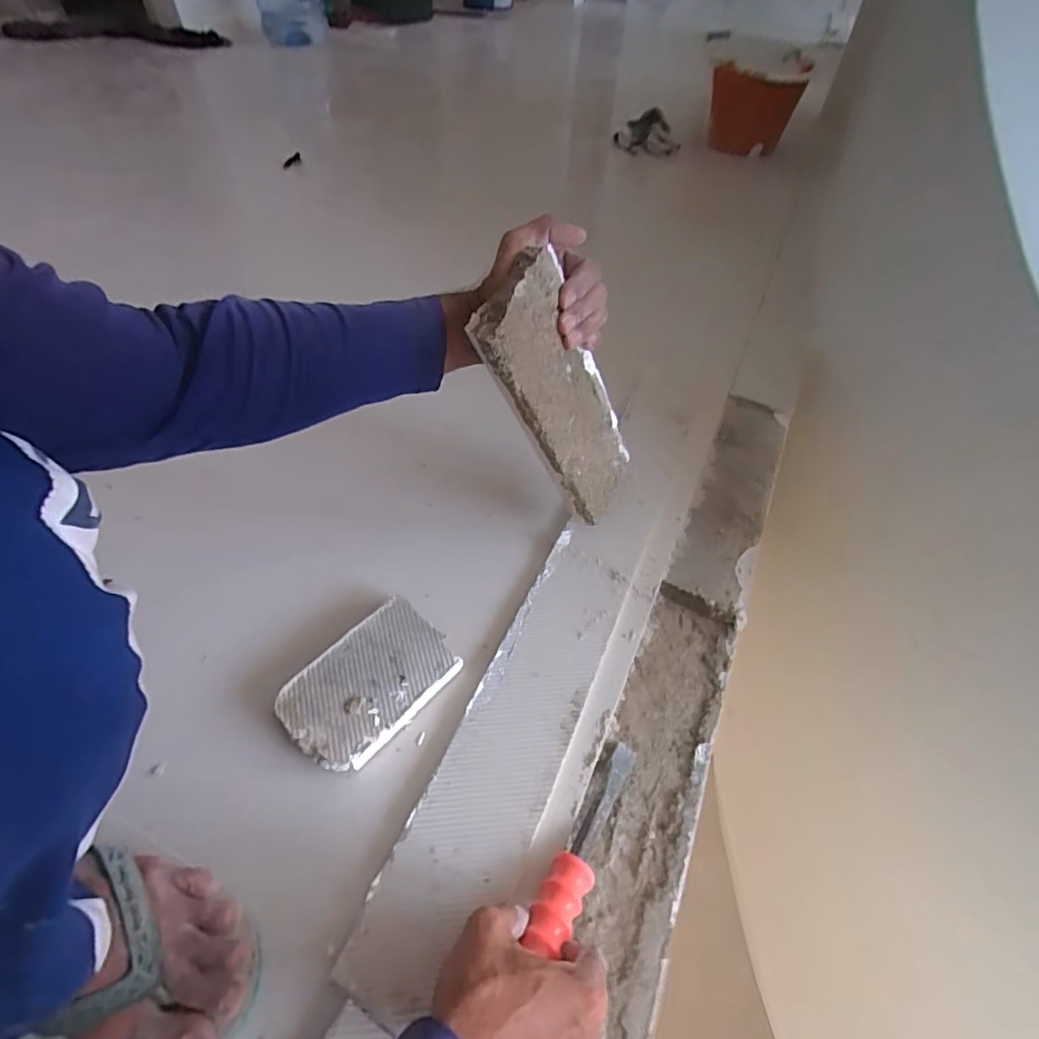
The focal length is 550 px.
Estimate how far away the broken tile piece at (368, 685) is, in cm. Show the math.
Edges: (299, 748), (430, 625)
Physical size ≈ 16.8 cm
Size in the image = √((430 - 299)² + (748 - 625)²) = 180 px
Depth = focal length × physical size / size in the image = 550 × 16.8 / 180 = 51.3 cm
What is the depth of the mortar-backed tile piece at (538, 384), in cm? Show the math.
Edges: (506, 277), (594, 523)
Physical size ≈ 24.9 cm
Size in the image = √((594 - 506)² + (523 - 277)²) = 261 px
Depth = focal length × physical size / size in the image = 550 × 24.9 / 261 = 52.5 cm
